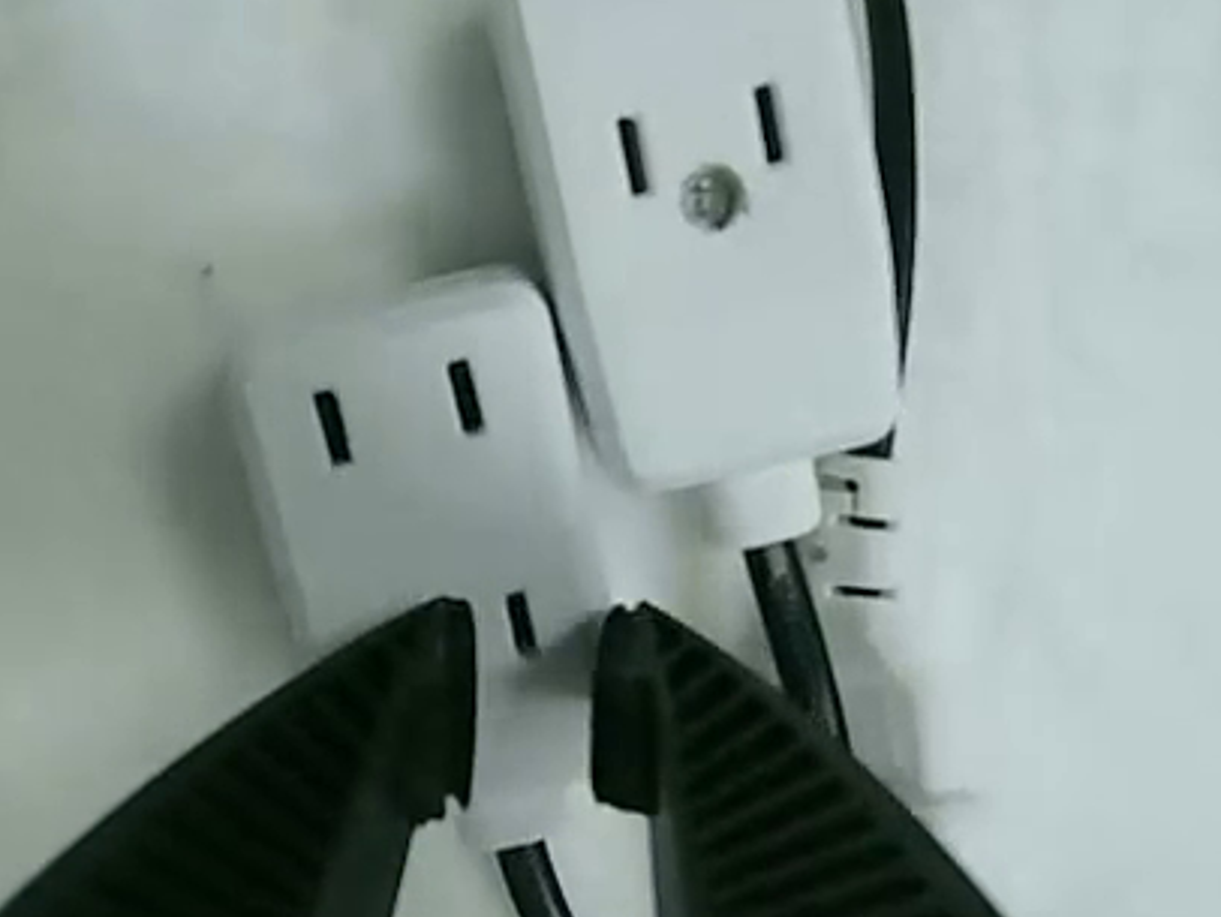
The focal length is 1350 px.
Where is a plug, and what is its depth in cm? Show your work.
Position in the image: (410, 440)
Opposite edges: (289, 610), (586, 535)
Apparent span = sqrt((586 - 289)^2 + (610 - 535)^2) = 306 px
Actual span: about 3.0 cm
Distance from the camera = focal length * actual span / apparent span = 1350 * 3.0 / 306 = 13.2 cm
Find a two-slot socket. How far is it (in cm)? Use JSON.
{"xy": [461, 386], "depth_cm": 13.0}
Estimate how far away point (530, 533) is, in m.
0.13
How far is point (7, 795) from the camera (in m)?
0.15
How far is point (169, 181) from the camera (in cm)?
14.3
